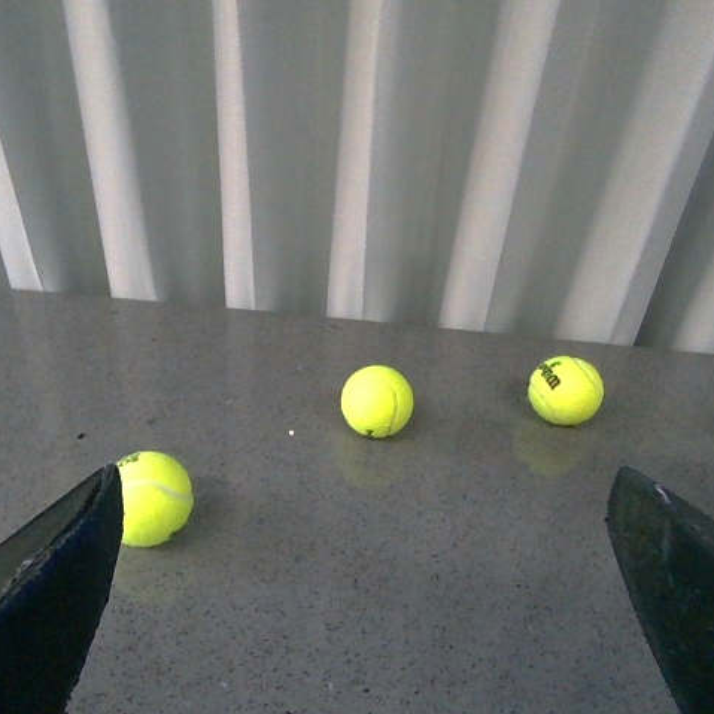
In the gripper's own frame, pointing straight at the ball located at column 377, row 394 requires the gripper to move down.
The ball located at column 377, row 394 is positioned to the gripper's right.
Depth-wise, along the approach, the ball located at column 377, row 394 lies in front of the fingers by 36.7 centimetres.
